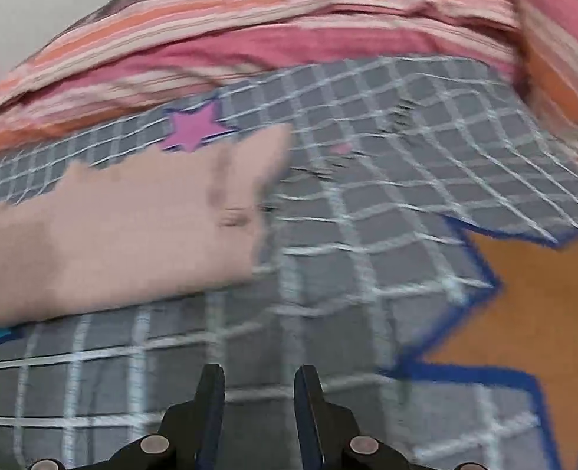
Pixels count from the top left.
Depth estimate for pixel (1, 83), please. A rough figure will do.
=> 53cm.
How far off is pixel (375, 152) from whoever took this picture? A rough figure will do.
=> 34cm.
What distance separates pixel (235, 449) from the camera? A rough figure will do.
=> 14cm.
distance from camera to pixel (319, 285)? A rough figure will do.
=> 19cm.
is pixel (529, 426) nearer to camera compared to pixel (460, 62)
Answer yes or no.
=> Yes.
